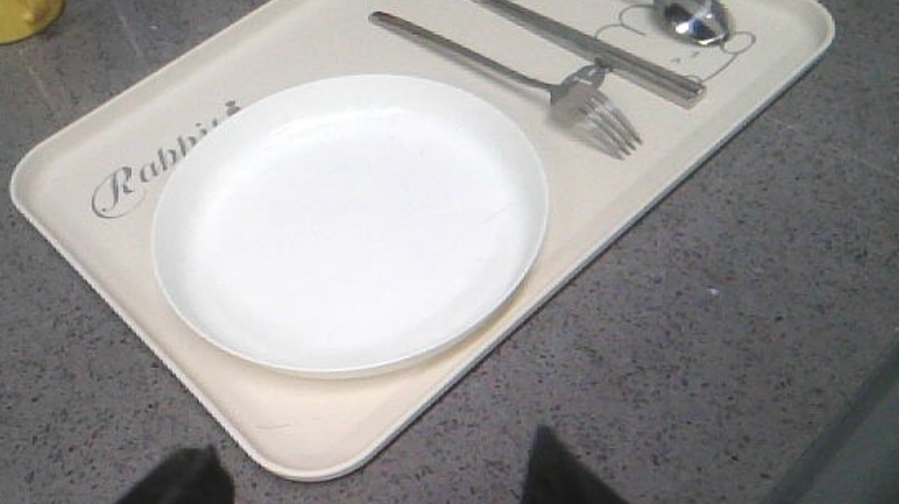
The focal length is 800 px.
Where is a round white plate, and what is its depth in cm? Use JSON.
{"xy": [357, 219], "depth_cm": 38.8}
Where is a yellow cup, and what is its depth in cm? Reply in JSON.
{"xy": [2, 4], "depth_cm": 50.1}
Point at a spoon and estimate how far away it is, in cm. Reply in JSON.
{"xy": [689, 12], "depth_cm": 44.4}
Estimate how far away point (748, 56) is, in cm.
42.5
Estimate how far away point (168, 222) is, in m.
0.383
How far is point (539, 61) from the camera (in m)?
0.444
